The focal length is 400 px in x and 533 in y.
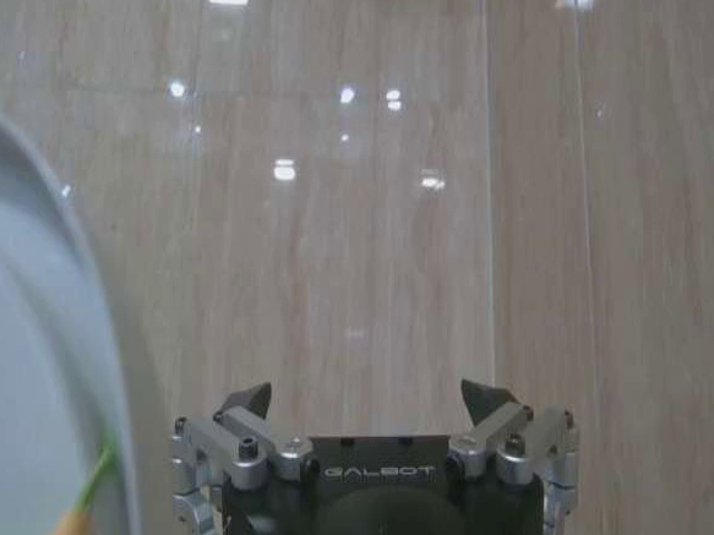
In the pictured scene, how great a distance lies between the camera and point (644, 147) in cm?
28.8

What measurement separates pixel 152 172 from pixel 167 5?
0.674 feet

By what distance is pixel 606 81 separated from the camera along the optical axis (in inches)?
13.25

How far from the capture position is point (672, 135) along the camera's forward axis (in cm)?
26.3

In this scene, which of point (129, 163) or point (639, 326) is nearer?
point (639, 326)

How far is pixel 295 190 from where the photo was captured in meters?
0.574

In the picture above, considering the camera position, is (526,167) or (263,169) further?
(263,169)

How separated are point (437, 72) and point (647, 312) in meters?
0.419

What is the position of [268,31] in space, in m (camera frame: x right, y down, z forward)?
(-0.135, -0.271, 0.612)

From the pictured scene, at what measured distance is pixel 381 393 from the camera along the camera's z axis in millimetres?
534

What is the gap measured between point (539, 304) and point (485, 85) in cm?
29.4

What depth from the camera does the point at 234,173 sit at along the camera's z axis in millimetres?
579

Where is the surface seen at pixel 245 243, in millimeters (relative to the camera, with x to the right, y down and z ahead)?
(-157, -26, 563)

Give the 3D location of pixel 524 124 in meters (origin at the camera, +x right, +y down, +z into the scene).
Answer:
(0.203, -0.130, 0.484)

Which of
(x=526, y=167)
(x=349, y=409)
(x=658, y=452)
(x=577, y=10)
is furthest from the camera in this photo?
(x=349, y=409)

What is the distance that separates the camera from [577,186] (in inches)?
14.50

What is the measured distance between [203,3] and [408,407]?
55.0 cm

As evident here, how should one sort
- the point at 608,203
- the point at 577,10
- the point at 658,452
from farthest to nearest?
the point at 577,10
the point at 608,203
the point at 658,452

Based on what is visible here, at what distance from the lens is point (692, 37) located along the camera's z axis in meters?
0.253

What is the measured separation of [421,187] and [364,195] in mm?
83

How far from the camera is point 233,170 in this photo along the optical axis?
0.579 meters

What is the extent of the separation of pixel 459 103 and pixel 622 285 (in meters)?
0.357

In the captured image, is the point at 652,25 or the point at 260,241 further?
the point at 260,241
